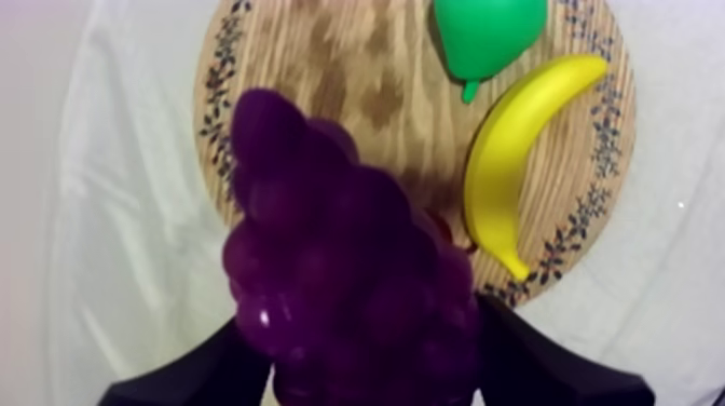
Input: Of the two, the point at x=415, y=68 and the point at x=57, y=329, which one is farther back? Use a full sentence.
Output: Given the point at x=415, y=68 and the point at x=57, y=329, the farther one from the lens is the point at x=57, y=329.
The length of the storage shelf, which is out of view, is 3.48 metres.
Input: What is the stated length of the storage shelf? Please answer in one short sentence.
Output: The stated length of the storage shelf is 3.48 metres.
Input: What is the depth value of the point at x=19, y=130 (cm)? Use a full sentence.
Output: The depth of the point at x=19, y=130 is 36 cm.
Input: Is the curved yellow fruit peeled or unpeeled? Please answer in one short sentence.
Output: The curved yellow fruit is unpeeled.
Input: What is the direct line distance between the board @ x=323, y=66 and the point at x=546, y=175 (cm)? Use a full sentence.
Output: As the crow flies, the board @ x=323, y=66 to the point at x=546, y=175 is 18 cm.
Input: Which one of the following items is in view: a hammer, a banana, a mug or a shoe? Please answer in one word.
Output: Banana
Input: Does the gap between the lens and the board @ x=323, y=66 exceed 10 cm? (yes/no)
Output: Yes.
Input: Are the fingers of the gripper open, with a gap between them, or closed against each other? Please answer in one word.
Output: Open
